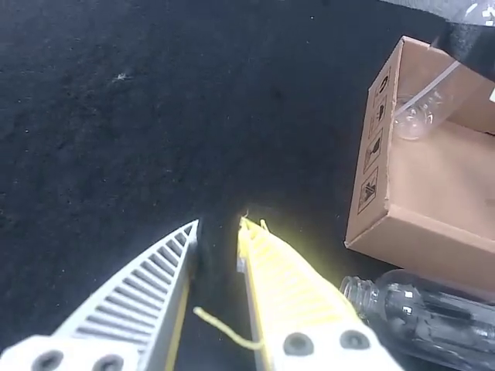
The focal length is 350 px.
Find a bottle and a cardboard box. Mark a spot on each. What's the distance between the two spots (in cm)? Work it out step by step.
Bottle: at (438, 324), depth ≈ 17.0 cm
Cardboard box: at (421, 216), depth ≈ 17.1 cm
Difference in the image plane ≈ 5.2 cm
Depth difference = 17.1 - 17.0 = 0.1 cm
Distance = √(difference in the image plane² + depth difference²) = √(5.2² + 0.1²) = 5.2 cm
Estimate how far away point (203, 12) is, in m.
0.33
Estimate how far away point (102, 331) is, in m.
0.08
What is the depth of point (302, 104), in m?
0.28
